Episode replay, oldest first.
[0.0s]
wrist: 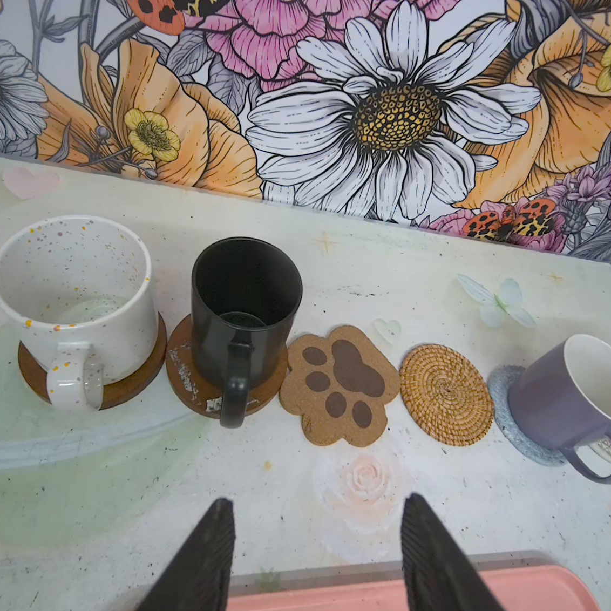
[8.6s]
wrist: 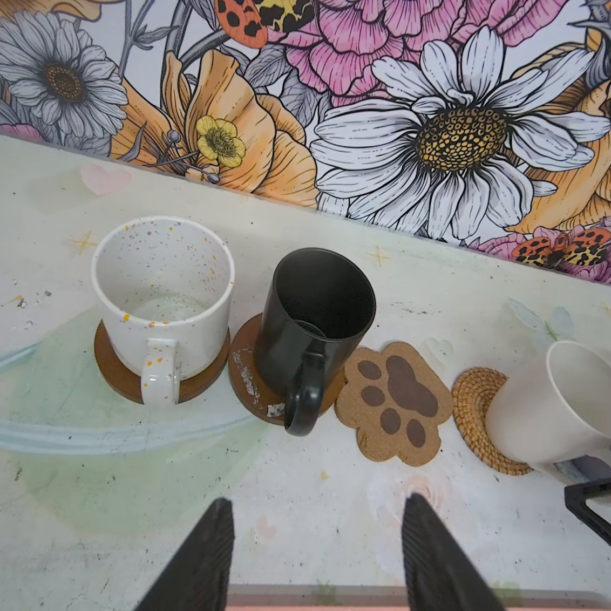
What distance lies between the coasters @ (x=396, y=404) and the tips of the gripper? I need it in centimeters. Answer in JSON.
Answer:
{"answer_cm": 27.0}
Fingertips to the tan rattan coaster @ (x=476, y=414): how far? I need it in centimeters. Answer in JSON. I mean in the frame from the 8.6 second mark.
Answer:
{"answer_cm": 32.7}
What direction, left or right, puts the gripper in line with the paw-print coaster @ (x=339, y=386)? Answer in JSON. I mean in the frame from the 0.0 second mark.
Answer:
{"answer": "right"}
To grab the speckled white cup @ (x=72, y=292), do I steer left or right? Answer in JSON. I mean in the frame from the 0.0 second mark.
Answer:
{"answer": "left"}
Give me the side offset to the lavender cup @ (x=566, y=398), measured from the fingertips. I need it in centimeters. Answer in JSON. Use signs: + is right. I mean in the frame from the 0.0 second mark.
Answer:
{"right_cm": 22.8}
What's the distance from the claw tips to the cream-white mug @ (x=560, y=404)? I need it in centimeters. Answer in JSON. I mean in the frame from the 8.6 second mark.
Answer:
{"answer_cm": 25.9}
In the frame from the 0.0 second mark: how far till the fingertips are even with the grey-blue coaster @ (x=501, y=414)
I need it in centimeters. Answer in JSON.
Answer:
{"answer_cm": 24.0}
